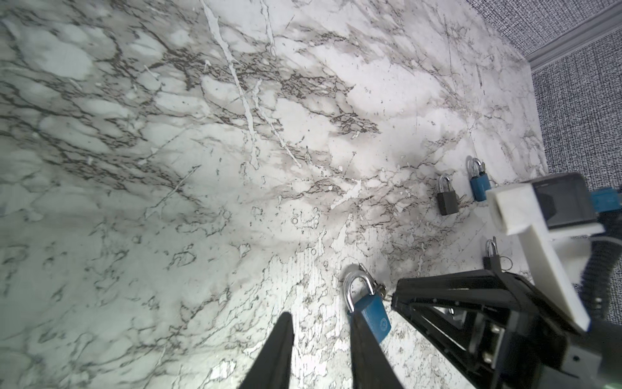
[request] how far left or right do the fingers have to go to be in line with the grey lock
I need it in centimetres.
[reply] From here, 17.0 cm to the right.
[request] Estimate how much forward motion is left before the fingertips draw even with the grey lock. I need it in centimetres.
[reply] Something like 19.2 cm.
